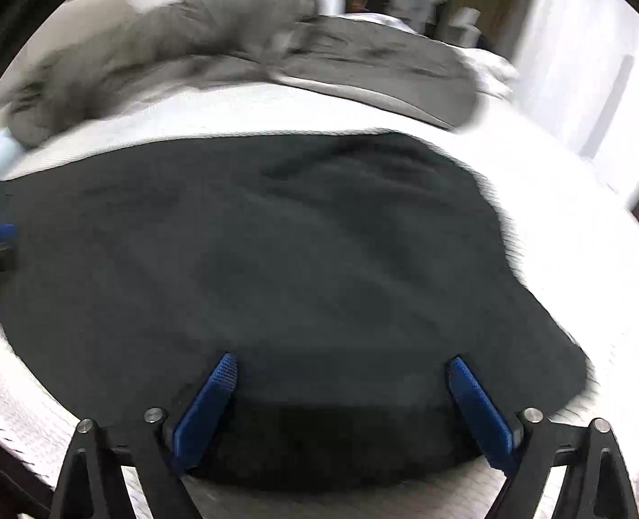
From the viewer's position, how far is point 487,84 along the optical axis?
0.969 m

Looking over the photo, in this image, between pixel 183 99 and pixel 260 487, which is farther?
pixel 183 99

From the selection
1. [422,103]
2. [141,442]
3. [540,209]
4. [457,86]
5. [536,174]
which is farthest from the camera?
[457,86]

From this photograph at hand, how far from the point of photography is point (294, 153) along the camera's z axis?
23.8 cm

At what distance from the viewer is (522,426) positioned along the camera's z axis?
5.5 cm

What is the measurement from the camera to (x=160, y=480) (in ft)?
0.139

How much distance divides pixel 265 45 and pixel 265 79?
4.61 inches

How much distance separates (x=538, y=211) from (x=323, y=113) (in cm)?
40.3

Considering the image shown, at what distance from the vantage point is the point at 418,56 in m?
0.748

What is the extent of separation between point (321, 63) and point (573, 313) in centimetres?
80.9

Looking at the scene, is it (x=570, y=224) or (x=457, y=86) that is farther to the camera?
(x=457, y=86)

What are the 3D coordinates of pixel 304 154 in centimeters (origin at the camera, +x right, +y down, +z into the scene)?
(-1.4, -9.2, 23.6)

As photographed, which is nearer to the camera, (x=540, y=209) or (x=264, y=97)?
(x=540, y=209)

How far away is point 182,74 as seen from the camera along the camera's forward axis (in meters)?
0.642

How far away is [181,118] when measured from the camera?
0.470 m

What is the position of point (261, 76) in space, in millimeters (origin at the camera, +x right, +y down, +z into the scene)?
(-172, -525, 670)

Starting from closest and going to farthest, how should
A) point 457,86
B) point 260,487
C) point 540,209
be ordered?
point 260,487 < point 540,209 < point 457,86

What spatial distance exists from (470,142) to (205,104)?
1.847 ft

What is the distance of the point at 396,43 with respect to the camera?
2.491 feet

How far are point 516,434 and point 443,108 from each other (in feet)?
2.201

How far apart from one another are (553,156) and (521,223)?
0.466 meters

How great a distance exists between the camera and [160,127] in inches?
17.21

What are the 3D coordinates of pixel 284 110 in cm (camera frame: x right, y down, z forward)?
(-7.1, -28.7, 48.6)
